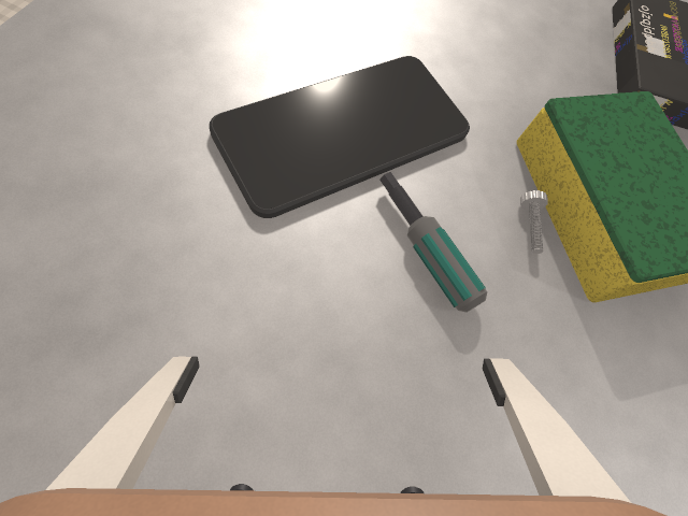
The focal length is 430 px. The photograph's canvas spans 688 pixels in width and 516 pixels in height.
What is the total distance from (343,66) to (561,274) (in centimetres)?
18.5

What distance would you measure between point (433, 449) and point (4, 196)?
9.31 inches

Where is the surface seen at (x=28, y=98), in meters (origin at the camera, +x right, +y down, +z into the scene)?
(-0.172, -0.087, 0.232)

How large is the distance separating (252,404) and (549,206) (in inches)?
7.71

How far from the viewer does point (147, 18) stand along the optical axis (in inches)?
10.55

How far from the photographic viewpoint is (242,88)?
257 mm

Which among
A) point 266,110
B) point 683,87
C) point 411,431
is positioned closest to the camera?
point 411,431

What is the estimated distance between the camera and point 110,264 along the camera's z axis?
0.202 m

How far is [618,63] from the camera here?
0.313 metres

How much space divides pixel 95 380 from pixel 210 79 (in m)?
0.178

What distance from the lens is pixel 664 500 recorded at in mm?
197

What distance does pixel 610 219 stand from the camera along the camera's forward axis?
210 millimetres

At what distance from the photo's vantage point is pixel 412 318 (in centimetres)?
21.4

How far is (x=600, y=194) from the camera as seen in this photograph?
8.47 inches

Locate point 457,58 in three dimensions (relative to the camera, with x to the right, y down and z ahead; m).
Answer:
(0.078, -0.138, 0.295)

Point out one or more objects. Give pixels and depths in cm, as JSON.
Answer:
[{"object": "box", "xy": [654, 53], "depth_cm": 29.8}, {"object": "bolt", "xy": [533, 209], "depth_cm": 24.1}, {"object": "phone", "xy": [335, 133], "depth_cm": 24.3}, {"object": "screwdriver", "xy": [438, 252], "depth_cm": 21.1}, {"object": "sponge", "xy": [613, 190], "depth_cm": 21.7}]

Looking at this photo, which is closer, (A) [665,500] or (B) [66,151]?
(A) [665,500]

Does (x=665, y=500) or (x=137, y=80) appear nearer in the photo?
(x=665, y=500)
